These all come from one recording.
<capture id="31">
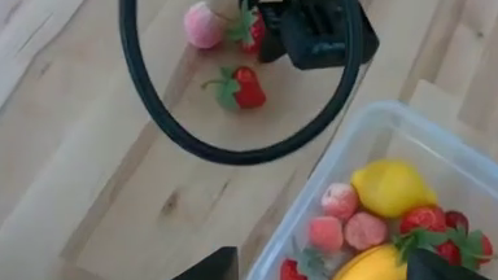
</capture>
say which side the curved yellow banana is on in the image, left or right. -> right
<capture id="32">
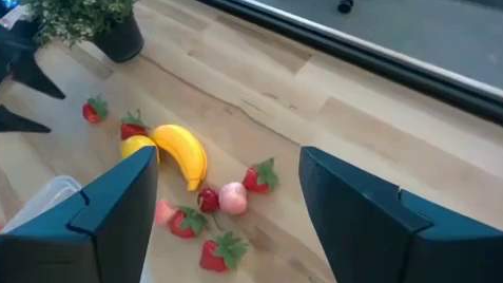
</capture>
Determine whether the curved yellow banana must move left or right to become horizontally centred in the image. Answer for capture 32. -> right
